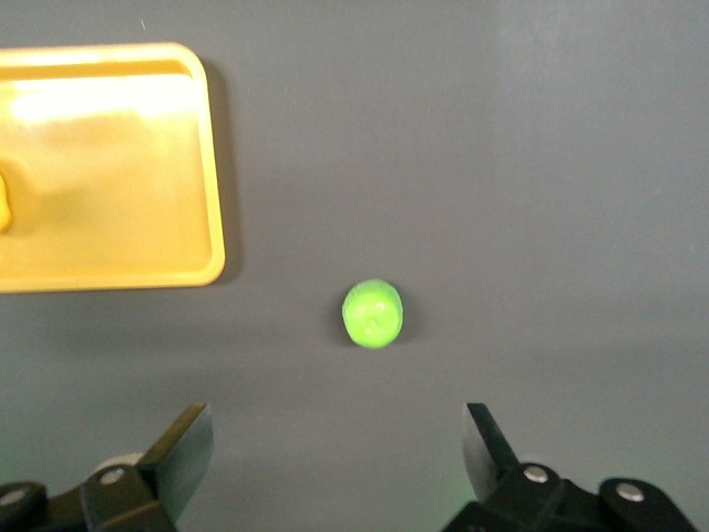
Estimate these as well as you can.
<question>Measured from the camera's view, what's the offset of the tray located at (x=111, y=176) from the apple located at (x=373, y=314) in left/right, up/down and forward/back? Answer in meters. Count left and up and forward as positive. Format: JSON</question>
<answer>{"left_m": 0.313, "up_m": 0.160, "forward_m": 0.035}</answer>
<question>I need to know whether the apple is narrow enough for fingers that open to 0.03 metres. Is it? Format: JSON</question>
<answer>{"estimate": false}</answer>
